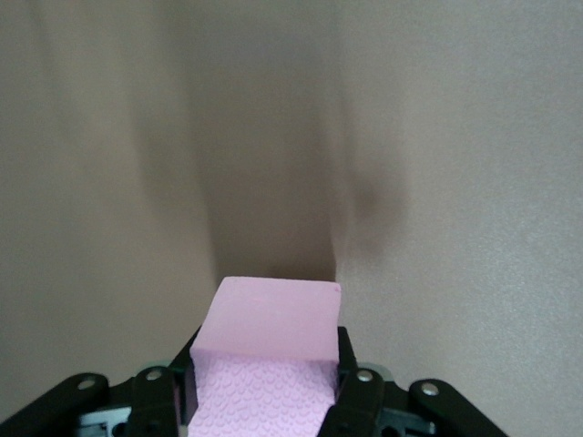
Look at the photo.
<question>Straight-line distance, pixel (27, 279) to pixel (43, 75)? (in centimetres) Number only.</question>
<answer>15.9</answer>
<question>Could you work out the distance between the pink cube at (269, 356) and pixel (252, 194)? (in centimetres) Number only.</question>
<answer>9.8</answer>
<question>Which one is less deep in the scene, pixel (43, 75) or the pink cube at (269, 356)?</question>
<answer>pink cube at (269, 356)</answer>
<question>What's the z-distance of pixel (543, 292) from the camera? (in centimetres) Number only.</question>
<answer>16.5</answer>
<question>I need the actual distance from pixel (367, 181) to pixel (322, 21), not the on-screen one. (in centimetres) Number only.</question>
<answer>7.9</answer>
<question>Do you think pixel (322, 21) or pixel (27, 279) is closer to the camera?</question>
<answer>pixel (322, 21)</answer>
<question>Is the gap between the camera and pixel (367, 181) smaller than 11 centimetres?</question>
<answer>No</answer>
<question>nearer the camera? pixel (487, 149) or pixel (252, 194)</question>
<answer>pixel (487, 149)</answer>
